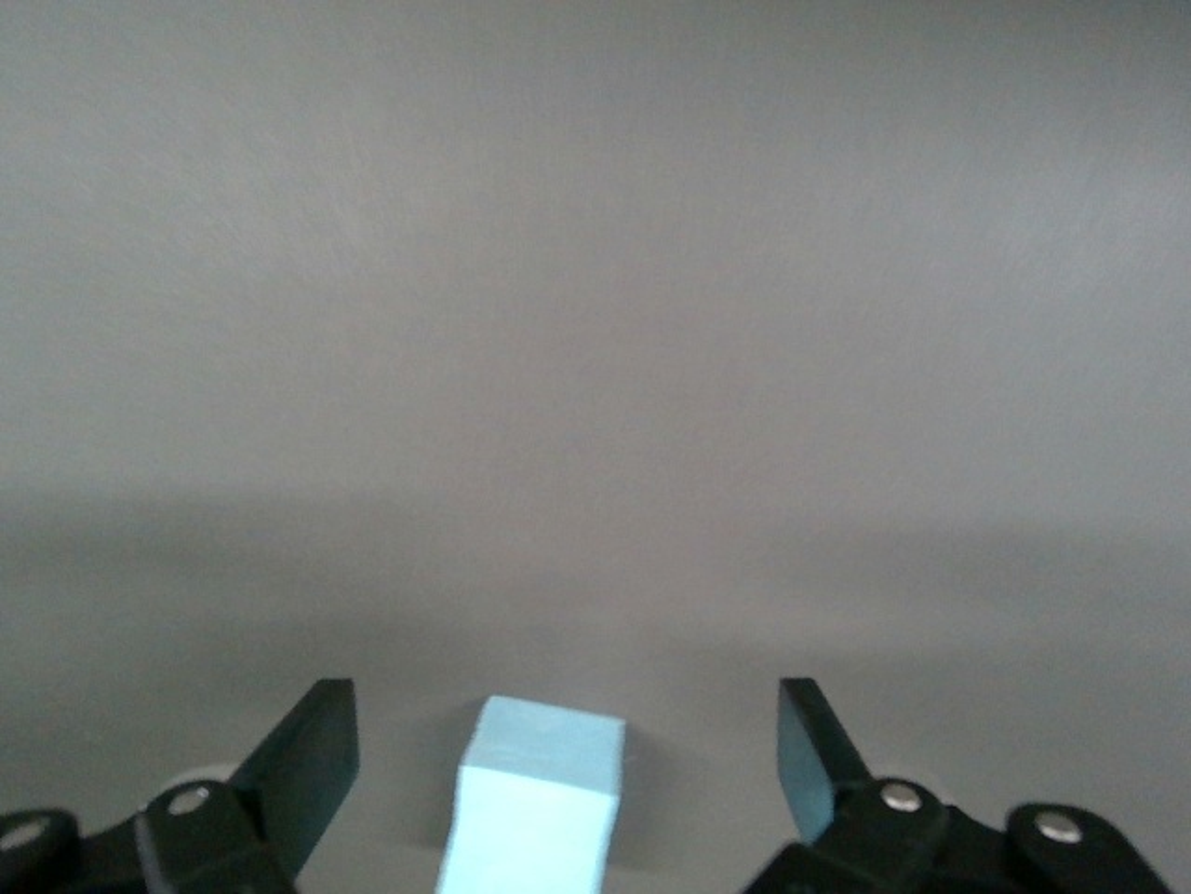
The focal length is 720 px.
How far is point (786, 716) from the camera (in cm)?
14.1
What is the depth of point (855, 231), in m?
0.303
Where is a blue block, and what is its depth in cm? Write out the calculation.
Position in the image: (536, 792)
Edges: (455, 792), (614, 821)
Size in pixels = sqrt((614 - 455)**2 + (821 - 792)**2) = 162 px
Real size ~ 6.1 cm
Depth = focal length * real size / size in pixels = 720 * 6.1 / 162 = 27.1 cm
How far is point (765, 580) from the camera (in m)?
0.322
